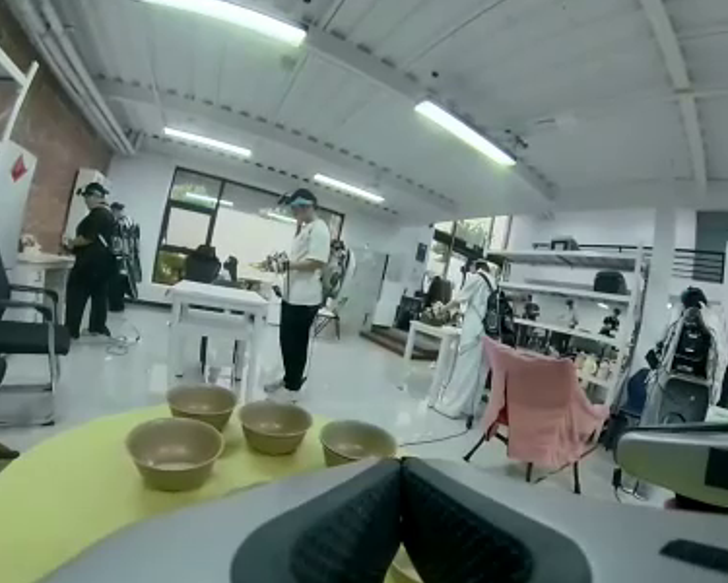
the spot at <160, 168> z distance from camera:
430 centimetres.
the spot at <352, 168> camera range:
431 centimetres.
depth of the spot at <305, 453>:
42 centimetres.
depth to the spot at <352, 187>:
466 centimetres.
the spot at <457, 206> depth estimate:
516 centimetres.
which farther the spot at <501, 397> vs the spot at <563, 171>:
The spot at <563, 171>.
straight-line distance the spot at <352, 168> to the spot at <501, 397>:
389 centimetres.
